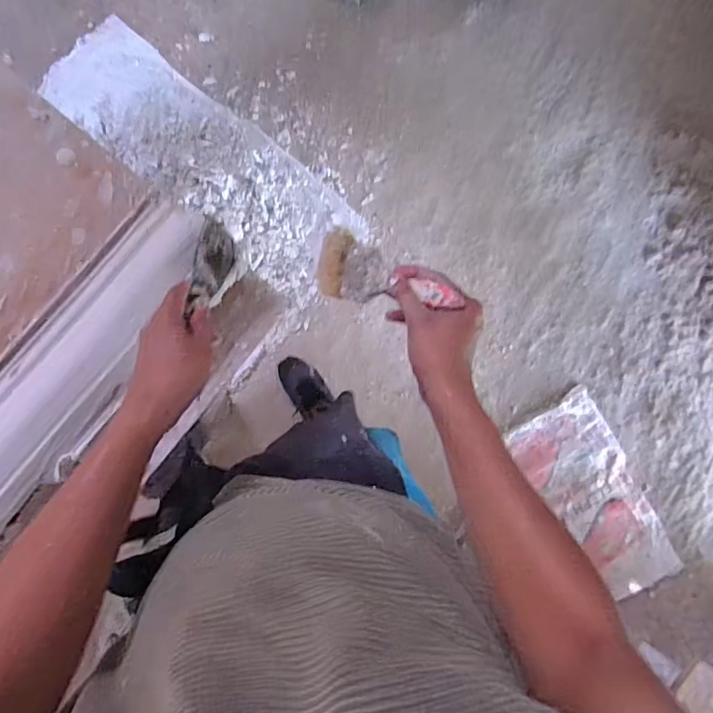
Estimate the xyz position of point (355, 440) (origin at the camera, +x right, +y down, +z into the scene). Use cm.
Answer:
(-0.2, 10.4, 65.6)

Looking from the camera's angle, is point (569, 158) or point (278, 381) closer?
point (278, 381)

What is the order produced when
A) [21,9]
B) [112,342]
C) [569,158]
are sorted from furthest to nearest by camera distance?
[569,158], [21,9], [112,342]

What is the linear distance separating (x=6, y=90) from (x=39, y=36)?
1027 mm

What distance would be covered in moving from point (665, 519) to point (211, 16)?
2.053 m

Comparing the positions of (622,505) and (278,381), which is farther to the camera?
(622,505)

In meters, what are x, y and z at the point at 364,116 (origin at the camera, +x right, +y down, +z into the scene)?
(0.023, -0.695, 1.513)

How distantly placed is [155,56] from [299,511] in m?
1.441

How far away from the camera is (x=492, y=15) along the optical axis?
163.4 cm

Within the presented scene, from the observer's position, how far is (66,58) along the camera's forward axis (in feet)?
4.454

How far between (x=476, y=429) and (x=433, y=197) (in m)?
1.204

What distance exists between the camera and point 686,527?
1.750m

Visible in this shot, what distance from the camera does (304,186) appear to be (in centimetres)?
144.2

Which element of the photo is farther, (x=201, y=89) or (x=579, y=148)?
(x=579, y=148)

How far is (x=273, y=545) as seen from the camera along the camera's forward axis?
36.5 centimetres

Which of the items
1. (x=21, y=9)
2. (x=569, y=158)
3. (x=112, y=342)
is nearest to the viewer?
(x=112, y=342)

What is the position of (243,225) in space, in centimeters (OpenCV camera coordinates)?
(-30.4, -35.2, 139.7)

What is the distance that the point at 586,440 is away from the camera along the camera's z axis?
5.507 ft

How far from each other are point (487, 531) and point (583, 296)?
1403 mm

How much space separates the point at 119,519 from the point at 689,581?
6.622 feet

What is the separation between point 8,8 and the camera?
1308 mm

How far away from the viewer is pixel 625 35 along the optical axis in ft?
5.596

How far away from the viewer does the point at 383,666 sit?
268 millimetres
